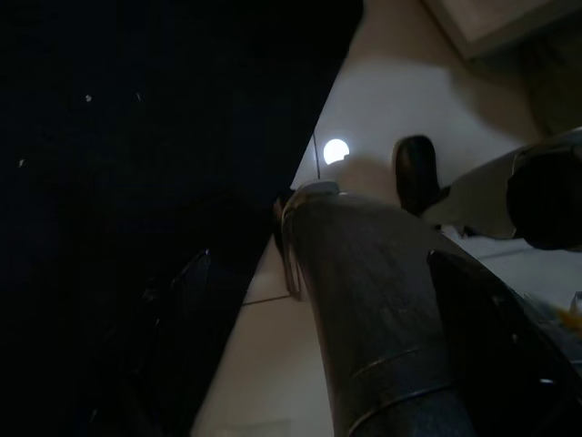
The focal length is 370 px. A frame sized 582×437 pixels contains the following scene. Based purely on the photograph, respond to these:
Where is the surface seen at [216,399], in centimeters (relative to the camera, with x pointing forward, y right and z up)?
(64.5, -13.2, -31.9)

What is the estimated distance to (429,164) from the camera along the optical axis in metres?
0.624

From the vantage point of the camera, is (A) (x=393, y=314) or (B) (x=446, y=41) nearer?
(A) (x=393, y=314)

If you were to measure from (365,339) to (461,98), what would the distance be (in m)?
0.655

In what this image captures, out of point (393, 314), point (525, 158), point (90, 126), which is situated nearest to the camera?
point (393, 314)

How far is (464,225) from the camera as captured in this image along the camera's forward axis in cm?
45.0

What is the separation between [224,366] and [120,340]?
627 mm

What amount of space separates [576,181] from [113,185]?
589 mm

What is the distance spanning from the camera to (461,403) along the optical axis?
8.5 centimetres

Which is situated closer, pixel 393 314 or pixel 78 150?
pixel 393 314

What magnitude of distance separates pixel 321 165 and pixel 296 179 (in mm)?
51

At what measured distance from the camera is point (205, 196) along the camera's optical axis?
602mm

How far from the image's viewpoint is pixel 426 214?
1.868 feet

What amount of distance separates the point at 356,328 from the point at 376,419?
0.034 metres

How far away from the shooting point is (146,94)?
0.571 meters

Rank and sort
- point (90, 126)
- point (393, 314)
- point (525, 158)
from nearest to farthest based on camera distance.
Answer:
point (393, 314) < point (525, 158) < point (90, 126)

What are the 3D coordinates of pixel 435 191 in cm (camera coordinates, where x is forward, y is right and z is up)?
(62.3, 24.9, 4.9)

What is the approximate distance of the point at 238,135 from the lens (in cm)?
60.0

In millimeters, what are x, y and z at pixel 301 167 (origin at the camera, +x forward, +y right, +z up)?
(624, 18, 91)

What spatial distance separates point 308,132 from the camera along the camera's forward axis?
62.0 centimetres

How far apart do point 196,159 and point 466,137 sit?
19.05 inches

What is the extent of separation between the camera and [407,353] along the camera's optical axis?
10.3 centimetres
